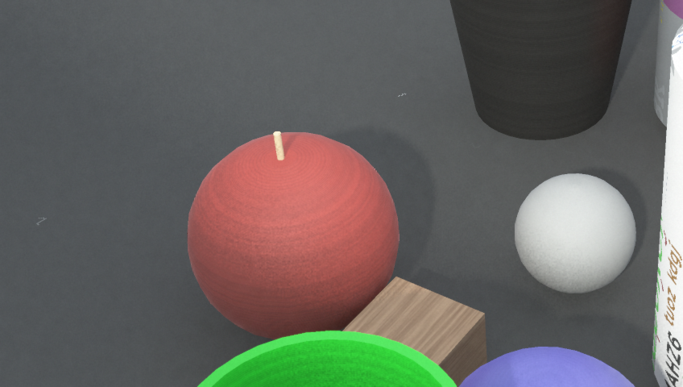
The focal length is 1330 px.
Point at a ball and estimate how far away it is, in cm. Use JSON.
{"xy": [575, 233], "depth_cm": 45.2}
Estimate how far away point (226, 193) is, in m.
0.443
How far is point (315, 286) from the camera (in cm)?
43.5
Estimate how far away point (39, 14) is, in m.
0.681
